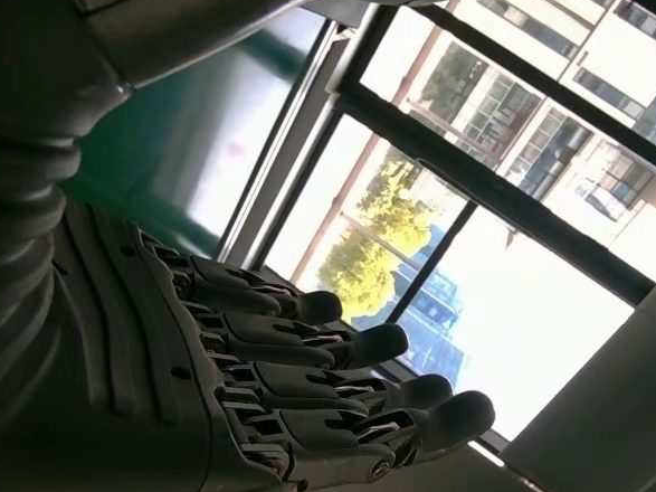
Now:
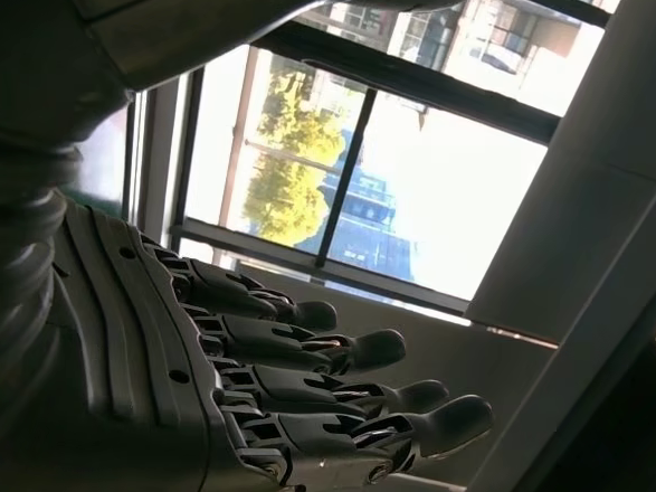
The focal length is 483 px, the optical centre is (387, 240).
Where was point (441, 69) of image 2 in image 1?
[543, 199]
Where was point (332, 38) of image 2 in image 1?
[447, 145]
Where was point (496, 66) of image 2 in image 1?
[598, 209]
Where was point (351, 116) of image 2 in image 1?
[443, 216]
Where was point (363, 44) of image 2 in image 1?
[474, 156]
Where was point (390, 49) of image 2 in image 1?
[499, 168]
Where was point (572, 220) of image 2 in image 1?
[642, 391]
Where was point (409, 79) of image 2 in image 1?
[506, 199]
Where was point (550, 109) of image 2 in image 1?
[644, 271]
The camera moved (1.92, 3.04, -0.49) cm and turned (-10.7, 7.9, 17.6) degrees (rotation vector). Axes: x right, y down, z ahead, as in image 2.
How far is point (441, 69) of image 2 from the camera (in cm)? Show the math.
Match in image 1: (543, 199)
Lens distortion: small
Without the rotation = (543, 199) rotated by (10.7, -7.9, -17.6) degrees = (444, 73)
Shift in y = 73 - 69 = 4 px, too small to triangulate
Depth by eye ≈ 266.8 cm
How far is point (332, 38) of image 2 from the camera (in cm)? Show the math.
Match in image 1: (447, 145)
Lens distortion: small
Without the rotation = (447, 145) rotated by (10.7, -7.9, -17.6) degrees = (335, 44)
Shift in y = 44 - 38 = 6 px, too small to triangulate
Depth by eye ≈ 260.7 cm
